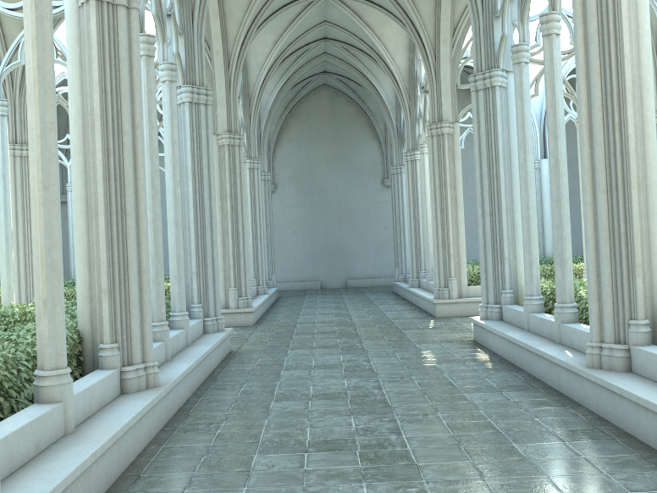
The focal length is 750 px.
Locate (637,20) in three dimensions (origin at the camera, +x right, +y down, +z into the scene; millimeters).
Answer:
(2748, -2006, 6732)

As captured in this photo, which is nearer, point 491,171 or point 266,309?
point 491,171

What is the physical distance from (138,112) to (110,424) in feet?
9.47

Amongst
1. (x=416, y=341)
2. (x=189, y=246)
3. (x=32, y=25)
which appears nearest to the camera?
(x=32, y=25)

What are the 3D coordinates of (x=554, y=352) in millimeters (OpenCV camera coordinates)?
(2323, 1094, 7832)

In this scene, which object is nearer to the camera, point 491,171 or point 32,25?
point 32,25

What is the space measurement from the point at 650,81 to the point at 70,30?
5.22m

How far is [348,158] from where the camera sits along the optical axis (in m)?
28.7

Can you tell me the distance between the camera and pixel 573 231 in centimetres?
2877

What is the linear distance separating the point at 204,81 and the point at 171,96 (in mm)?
1800

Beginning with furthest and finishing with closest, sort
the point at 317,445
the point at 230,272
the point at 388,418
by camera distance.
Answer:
the point at 230,272, the point at 388,418, the point at 317,445

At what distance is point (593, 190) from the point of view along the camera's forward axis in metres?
6.81

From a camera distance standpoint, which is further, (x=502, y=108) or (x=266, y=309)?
(x=266, y=309)

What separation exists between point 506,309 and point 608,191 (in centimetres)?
441

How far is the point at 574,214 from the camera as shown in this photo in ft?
94.4

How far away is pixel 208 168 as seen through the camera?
1139cm

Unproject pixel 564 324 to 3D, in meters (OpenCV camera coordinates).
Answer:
(2.58, 0.86, 8.32)

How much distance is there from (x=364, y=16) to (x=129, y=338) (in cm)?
1443

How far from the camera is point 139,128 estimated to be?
22.3ft

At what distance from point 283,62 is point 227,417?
15872 mm

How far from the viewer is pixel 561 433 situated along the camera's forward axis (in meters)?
6.00

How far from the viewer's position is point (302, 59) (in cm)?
2285

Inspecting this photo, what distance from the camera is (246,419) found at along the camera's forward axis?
693 cm
